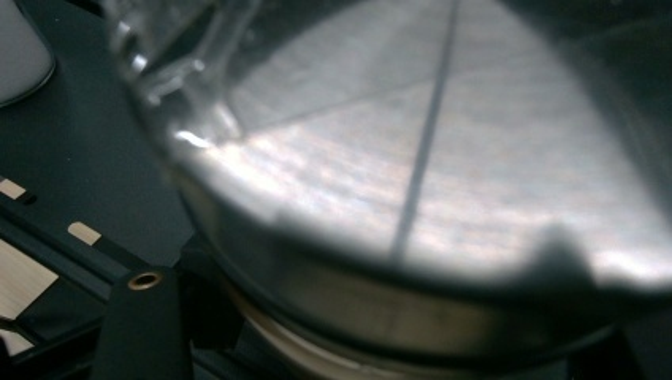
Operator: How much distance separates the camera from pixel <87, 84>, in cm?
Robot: 26.6 cm.
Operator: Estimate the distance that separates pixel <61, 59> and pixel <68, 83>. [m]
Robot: 0.032 m.
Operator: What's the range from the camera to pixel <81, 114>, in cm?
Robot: 25.0 cm.
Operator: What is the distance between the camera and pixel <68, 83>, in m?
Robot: 0.266 m.
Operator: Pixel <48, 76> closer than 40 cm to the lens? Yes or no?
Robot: Yes.
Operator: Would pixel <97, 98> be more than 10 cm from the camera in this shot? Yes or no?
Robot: Yes.
